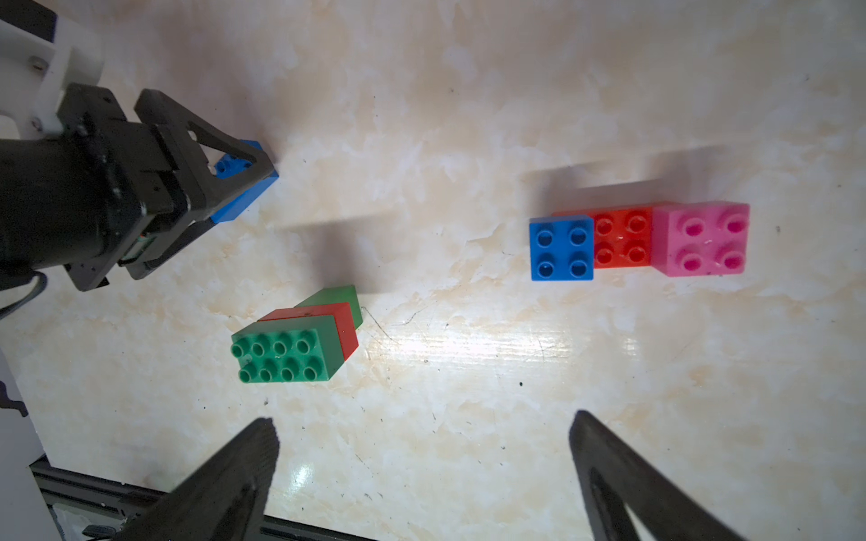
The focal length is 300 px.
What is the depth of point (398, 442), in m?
0.277
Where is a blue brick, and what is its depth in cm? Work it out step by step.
Pixel: (560, 237)
Opposite edges: (561, 217), (562, 280)
Apparent size = sqrt((562 - 561)^2 + (280 - 217)^2) = 63 px
Physical size: about 3.3 cm
Depth = focal length * physical size / apparent size = 300 * 3.3 / 63 = 15.7 cm
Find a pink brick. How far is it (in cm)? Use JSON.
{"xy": [699, 231], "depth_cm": 14.5}
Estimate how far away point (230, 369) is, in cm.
31.3
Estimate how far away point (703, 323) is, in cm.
19.2
